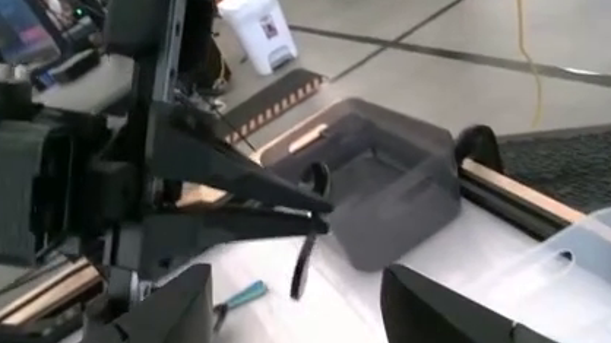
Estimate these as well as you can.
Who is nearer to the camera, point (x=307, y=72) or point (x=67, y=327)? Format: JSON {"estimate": "point (x=67, y=327)"}
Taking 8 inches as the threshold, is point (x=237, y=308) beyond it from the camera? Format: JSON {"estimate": true}
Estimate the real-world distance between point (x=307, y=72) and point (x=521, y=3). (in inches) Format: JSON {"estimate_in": 51.0}
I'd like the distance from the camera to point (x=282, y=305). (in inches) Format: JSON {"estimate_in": 18.2}
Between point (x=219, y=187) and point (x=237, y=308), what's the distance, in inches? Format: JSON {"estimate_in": 12.6}
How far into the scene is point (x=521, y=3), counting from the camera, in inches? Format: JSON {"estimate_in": 112.9}
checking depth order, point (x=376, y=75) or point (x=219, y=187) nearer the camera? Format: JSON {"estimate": "point (x=219, y=187)"}
